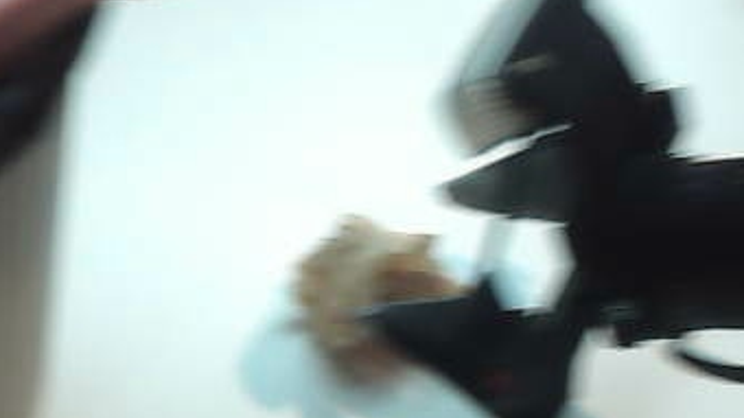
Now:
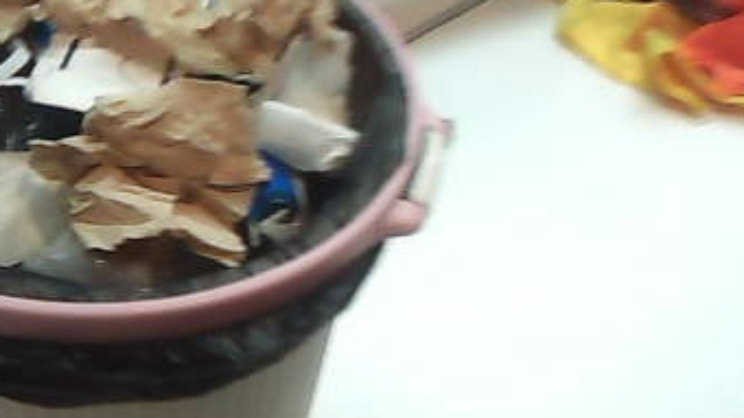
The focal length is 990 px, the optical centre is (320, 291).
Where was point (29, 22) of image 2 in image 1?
out of view
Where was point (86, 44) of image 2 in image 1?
out of view
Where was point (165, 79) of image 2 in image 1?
out of view
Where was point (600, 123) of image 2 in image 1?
out of view
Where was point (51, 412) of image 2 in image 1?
out of view
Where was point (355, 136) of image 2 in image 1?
out of view
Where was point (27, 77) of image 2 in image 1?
out of view
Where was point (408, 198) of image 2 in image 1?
out of view
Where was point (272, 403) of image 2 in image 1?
out of view
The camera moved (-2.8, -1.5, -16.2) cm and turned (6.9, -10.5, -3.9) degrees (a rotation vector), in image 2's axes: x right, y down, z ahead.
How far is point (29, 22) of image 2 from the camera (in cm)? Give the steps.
In image 1: out of view, so can't triangulate
Depth: about 40.9 cm
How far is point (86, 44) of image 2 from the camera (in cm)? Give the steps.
In image 1: out of view, so can't triangulate
Depth: about 41.8 cm
